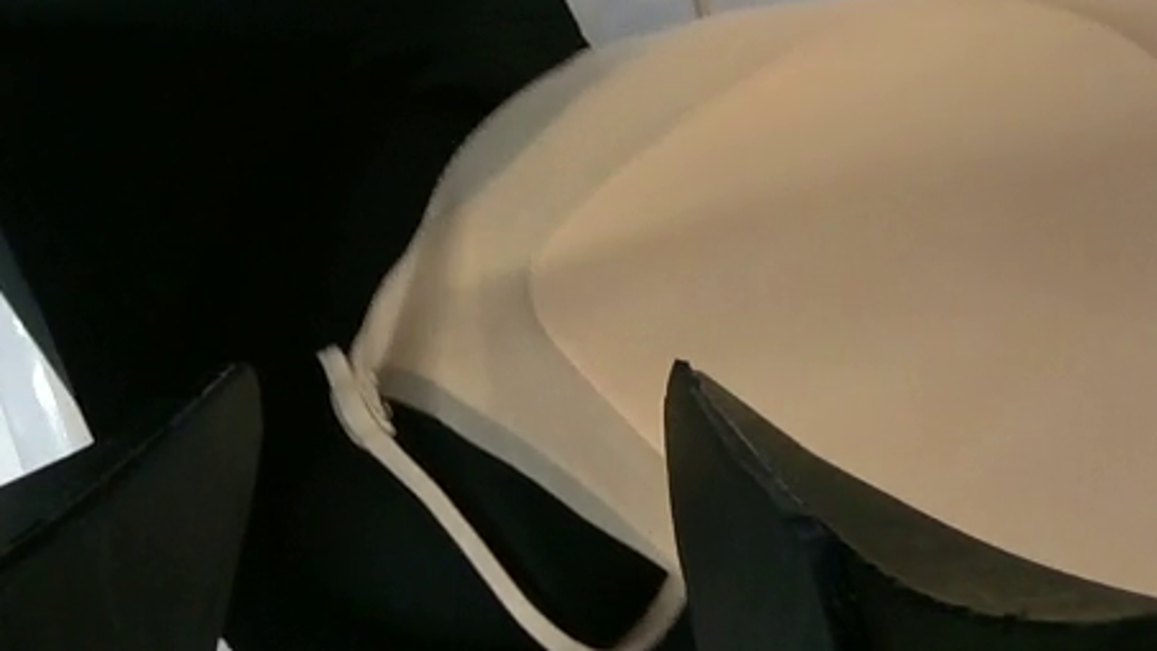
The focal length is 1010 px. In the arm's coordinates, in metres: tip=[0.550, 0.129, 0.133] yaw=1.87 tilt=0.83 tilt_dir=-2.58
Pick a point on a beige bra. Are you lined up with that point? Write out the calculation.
Beige bra: at (959, 220)
Going straight down, the gripper lands at: (529, 348)
Error right in the image ≈ 0.075 m
Error up in the image ≈ 0.024 m
Image right, in the arm's axes = (cos(yaw), sin(yaw)) = (cos(1.87), sin(1.87)) = (-0.295, 0.956)
Image up, in the arm's axes = (-sin(yaw), cos(yaw)) = (-0.956, -0.295)
Move = error right * image right + error up * image up = 0.075 * (-0.295, 0.956) + 0.024 * (-0.956, -0.295) = (-0.045, 0.065) m
Target = tip + move = (0.550, 0.129) + (-0.045, 0.065) = (0.505, 0.194) m
Length of the move = sqrt((-0.045)^2 + 0.065^2) = 0.079 m
Lined up (within 0.02 m)? 0.079 >= 0.02, so no
